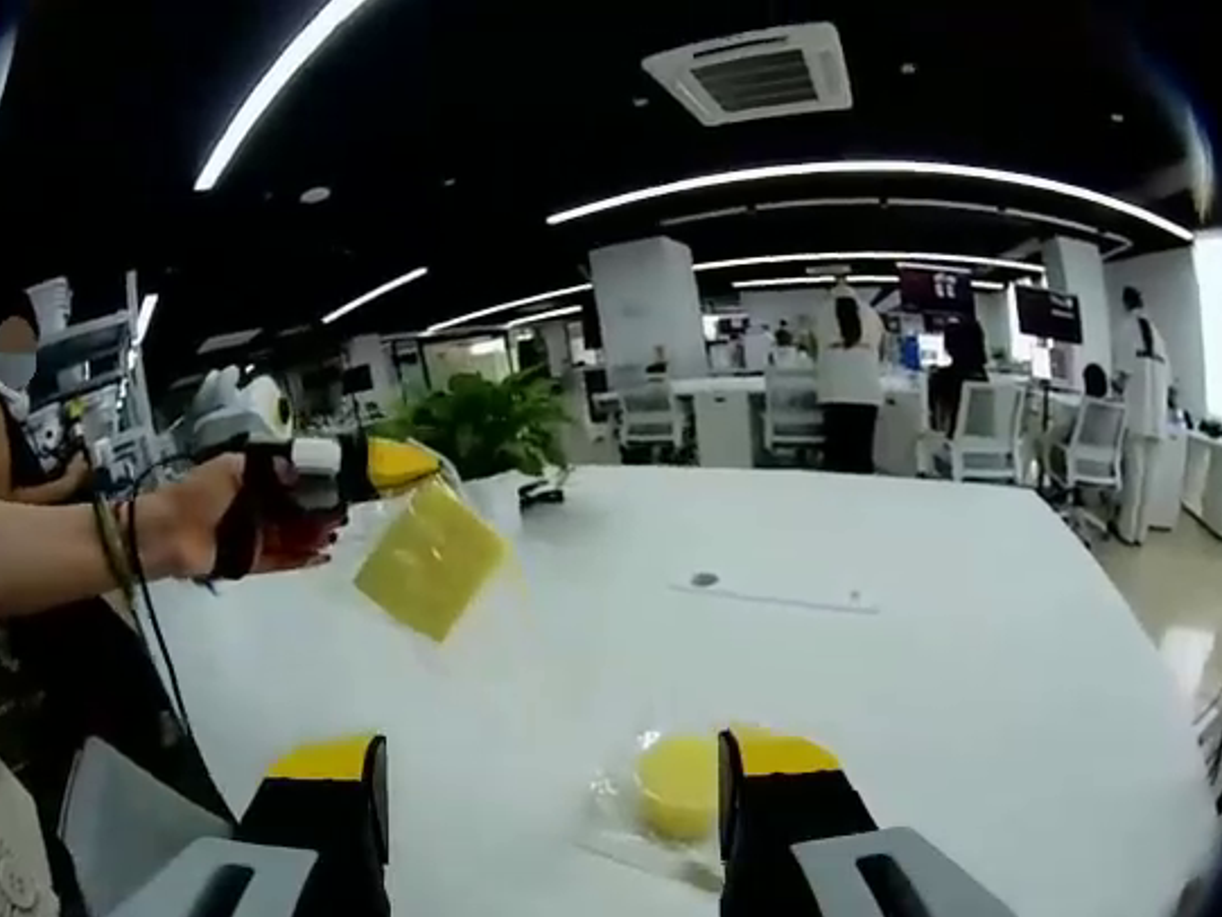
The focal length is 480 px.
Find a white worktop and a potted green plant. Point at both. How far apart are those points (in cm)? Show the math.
White worktop: at (913, 671), depth ≈ 36.5 cm
Potted green plant: at (486, 425), depth ≈ 82.3 cm
Gap in the image plane ≈ 58.2 cm
Depth gap = 82.3 - 36.5 = 45.8 cm
Distance = √(gap in the image plane² + depth gap²) = √(58.2² + 45.8²) = 74.1 cm
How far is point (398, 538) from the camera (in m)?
0.298
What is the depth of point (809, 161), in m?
2.606
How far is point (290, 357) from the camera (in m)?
5.241
